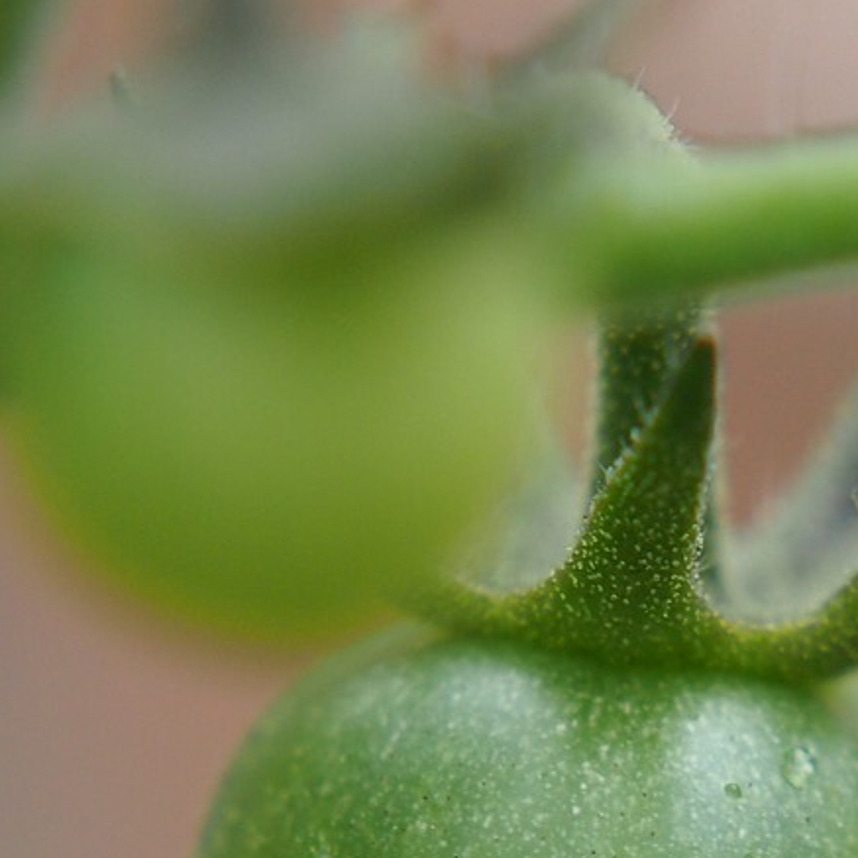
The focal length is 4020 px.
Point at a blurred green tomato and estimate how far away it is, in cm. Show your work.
Position in the image: (277, 423)
Edges: (20, 458), (538, 387)
Span in pixels = √((538 − 20)² + (458 − 387)²) = 523 px
True span ≈ 1.2 cm
Distance from the camera = focal length × true span / span in pixels = 4020 × 1.2 / 523 = 9.2 cm
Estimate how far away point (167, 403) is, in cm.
9.2
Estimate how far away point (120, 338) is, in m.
0.09
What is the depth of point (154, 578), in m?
0.09
